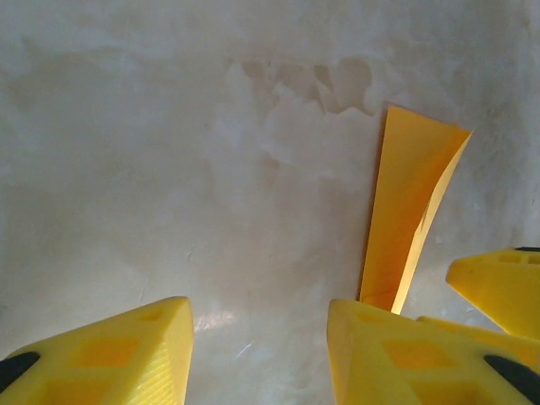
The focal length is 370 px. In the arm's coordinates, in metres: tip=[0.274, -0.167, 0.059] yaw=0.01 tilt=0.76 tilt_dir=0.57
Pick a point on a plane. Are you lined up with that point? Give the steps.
Plane: pixel (410, 206)
Where the gripper would land, going straight down: (178, 270)
Offset right in the image ≈ 0.139 m
Offset up in the image ≈ 0.011 m
Image right, in the arm's axes = (cos(yaw), sin(yaw)) = (cos(0.01), sin(0.01)) = (1.000, 0.010)
Image up, in the arm's axes = (-sin(yaw), cos(yaw)) = (-0.010, 1.000)
Move = offset right × image right + offset up × image up = 0.139 × (1.000, 0.010) + 0.011 × (-0.010, 1.000) = (0.139, 0.012) m
Target = tip + move = (0.274, -0.167) + (0.139, 0.012) = (0.413, -0.155) m
Distance to move = √(0.139² + 0.012²) = 0.140 m
Lined up (within 0.02 m)? 0.140 ≥ 0.02, so no
